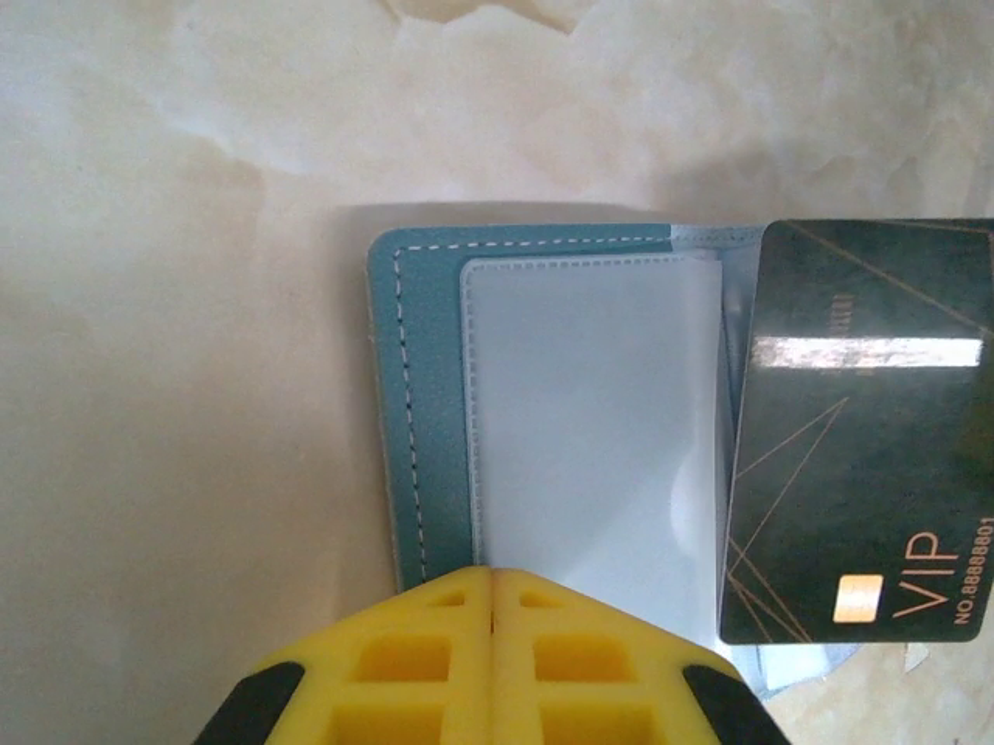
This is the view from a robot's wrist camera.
Question: Should the jaws be shifted right to match up with the card face-on located at column 861, row 531? Yes or no?
Answer: yes

Question: How far forward, along the gripper's axis, is the card face-on located at column 861, row 531 from the tips of the jaws? Reply in plain English.
Answer: Moving straight along its axis, the tool tip reaches the level of the card face-on located at column 861, row 531 after 8 mm.

